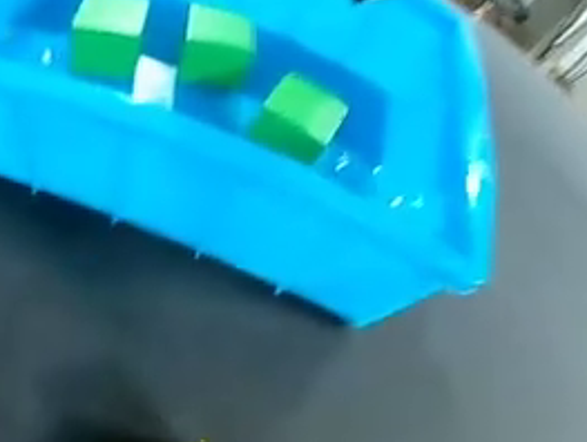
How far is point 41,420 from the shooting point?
131mm

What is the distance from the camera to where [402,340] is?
0.680 feet

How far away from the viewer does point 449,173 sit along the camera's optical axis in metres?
0.175

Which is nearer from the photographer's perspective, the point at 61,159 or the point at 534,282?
the point at 61,159

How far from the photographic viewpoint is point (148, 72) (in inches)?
8.48

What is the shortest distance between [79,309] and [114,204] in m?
0.041

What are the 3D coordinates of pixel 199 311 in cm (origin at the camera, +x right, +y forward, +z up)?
(-3.6, 17.4, -3.4)

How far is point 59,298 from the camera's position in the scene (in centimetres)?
15.4

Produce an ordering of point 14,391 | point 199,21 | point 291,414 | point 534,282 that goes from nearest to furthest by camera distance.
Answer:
point 14,391 → point 291,414 → point 199,21 → point 534,282

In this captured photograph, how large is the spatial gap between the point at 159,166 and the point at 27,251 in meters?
0.068

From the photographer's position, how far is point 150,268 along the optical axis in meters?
0.174

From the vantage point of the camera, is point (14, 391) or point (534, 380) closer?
point (14, 391)

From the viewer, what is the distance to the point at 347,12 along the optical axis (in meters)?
0.246

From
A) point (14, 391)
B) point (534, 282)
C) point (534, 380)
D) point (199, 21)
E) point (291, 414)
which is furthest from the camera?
point (534, 282)

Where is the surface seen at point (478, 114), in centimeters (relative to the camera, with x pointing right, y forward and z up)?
(7.7, 18.1, 4.7)

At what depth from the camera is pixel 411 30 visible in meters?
0.240

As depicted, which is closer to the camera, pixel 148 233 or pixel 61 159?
pixel 61 159

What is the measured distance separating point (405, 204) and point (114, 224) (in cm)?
12.3

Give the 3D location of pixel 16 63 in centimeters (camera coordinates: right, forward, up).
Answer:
(-7.3, 11.1, 4.9)

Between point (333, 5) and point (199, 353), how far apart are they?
19.8 cm

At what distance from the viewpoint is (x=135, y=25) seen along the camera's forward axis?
0.186 meters

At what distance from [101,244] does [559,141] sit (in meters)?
0.400

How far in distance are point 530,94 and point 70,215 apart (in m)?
0.412
